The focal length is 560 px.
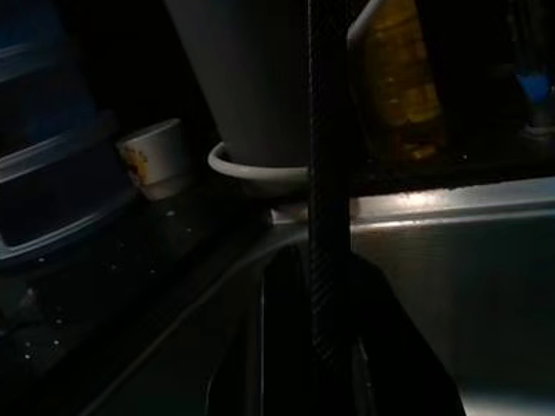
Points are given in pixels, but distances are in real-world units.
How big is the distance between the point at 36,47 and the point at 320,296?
0.62 m

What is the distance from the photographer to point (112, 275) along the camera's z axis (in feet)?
1.59

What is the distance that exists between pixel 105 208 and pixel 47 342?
0.28m

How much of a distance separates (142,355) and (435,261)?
23.1cm

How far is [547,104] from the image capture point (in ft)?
1.37

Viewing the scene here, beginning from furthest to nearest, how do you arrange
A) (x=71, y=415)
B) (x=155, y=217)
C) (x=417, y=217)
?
(x=155, y=217), (x=417, y=217), (x=71, y=415)

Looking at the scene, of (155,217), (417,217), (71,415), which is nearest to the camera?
(71,415)

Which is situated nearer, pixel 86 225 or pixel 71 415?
pixel 71 415

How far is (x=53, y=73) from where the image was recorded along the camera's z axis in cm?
62.1

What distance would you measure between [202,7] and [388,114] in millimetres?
194

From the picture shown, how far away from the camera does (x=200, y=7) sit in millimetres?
485

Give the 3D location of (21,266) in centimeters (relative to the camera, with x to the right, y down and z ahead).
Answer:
(-28.0, 6.3, 61.2)

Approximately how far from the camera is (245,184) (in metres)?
0.56

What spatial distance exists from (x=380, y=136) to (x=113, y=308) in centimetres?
28.8

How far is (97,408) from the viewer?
0.36m

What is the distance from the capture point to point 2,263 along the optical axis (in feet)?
2.06

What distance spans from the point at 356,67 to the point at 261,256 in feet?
0.64

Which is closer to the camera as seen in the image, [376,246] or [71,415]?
[71,415]

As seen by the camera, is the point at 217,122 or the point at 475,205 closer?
the point at 475,205

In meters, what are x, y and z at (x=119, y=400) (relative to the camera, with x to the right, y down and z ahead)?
(-0.105, 0.128, 0.378)

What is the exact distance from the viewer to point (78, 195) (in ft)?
2.11

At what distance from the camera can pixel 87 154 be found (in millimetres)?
645

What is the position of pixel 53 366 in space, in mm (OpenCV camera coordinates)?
(-143, 101, 358)
